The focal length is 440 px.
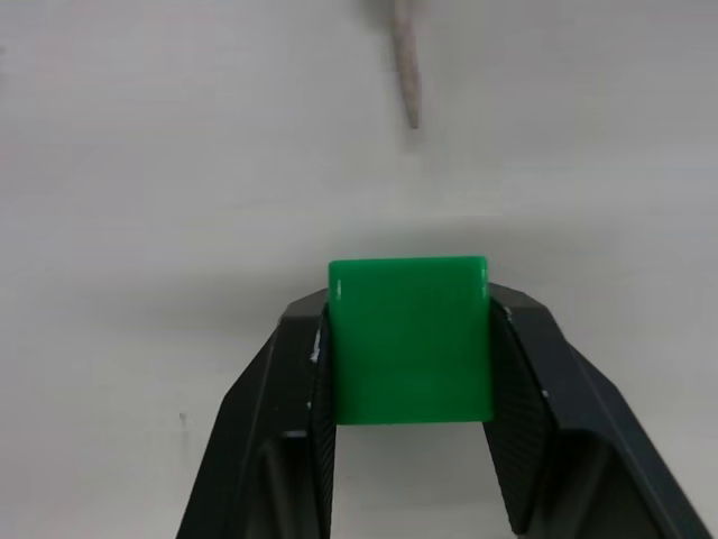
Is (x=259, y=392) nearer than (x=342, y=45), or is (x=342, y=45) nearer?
(x=259, y=392)

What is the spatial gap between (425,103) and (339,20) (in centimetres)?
2.8

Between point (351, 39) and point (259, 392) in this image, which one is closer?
point (259, 392)

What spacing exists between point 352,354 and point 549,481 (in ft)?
0.118

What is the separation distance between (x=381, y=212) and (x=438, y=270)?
0.091ft

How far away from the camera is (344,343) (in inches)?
3.12

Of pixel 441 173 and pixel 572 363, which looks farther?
pixel 441 173

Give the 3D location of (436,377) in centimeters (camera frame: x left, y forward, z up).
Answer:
(-1.4, 7.7, -2.0)

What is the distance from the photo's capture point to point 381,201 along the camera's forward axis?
0.335 feet

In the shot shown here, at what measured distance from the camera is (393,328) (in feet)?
0.258

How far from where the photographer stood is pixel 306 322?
0.075m

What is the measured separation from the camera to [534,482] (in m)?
0.062

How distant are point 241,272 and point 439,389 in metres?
0.051

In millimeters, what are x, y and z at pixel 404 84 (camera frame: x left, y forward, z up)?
(-10, 101, 42)

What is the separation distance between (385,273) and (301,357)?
0.022 metres

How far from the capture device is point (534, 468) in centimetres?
6.2

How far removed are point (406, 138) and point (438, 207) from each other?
1.7 centimetres

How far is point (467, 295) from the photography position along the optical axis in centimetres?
7.9

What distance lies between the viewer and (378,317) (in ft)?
0.259

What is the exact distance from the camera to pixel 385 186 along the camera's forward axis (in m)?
0.102

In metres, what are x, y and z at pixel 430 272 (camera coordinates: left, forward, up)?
(-0.013, 0.080, -0.001)
